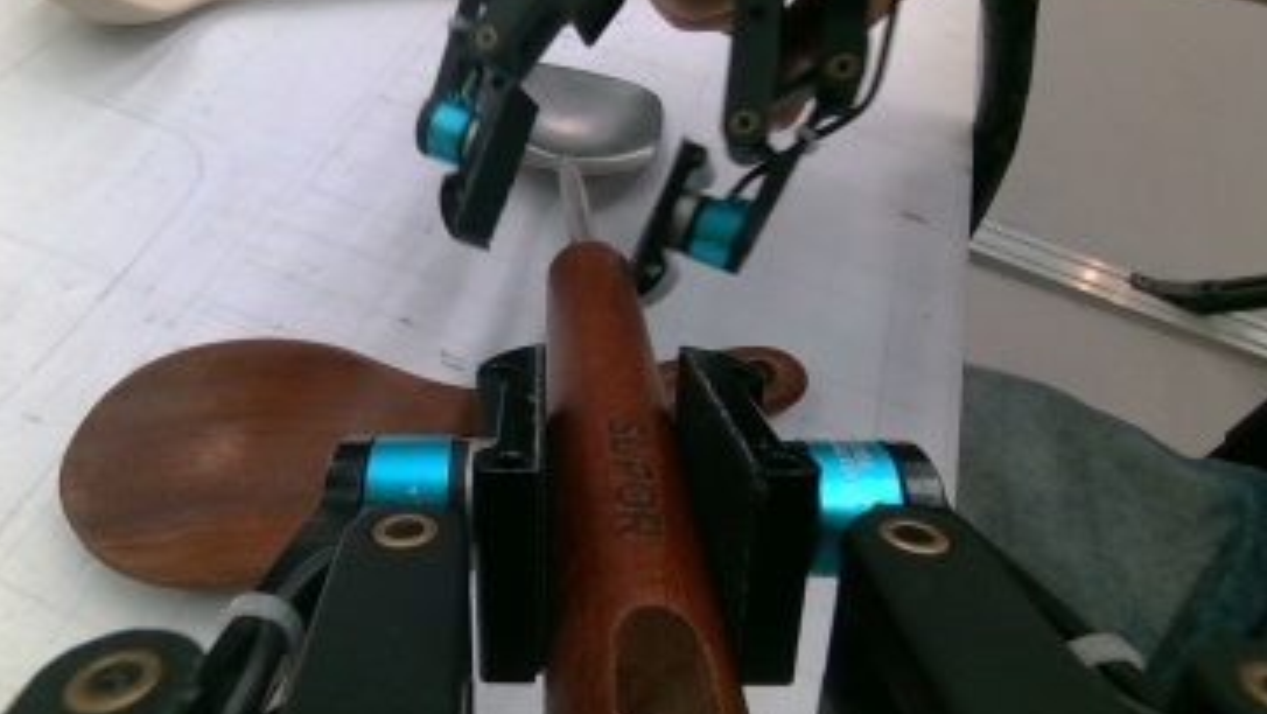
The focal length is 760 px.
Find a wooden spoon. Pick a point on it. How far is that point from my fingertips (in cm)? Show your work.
Where the fingertips would meet: pixel (604, 424), depth ≈ 11.4 cm
Wooden spoon: pixel (208, 439), depth ≈ 21.1 cm
Forward = object depth − fingertip depth = 21.1 − 11.4 = 9.7 cm
Right of the fingertips ≈ -10.2 cm
Down from the fingertips ≈ 1.1 cm
Total distance = √(forward² + right² + down²) = √(9.7² + (-10.2)² + 1.1²) = 14.1 cm
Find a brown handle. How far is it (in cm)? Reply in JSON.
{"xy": [638, 680], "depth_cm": 7.8}
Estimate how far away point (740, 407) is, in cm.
9.1
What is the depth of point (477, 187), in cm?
19.7
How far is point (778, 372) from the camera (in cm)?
23.9
